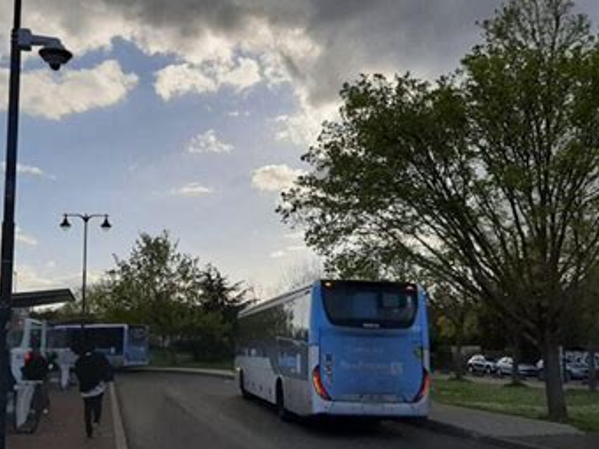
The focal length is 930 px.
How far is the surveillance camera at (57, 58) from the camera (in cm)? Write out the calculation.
Opposite edges: (39, 54), (72, 54)
True span ≈ 40.6 cm
Apparent span = 72 - 39 = 33 px
Distance from the camera = focal length × true span / apparent span = 930 × 40.6 / 33 = 1144.2 cm
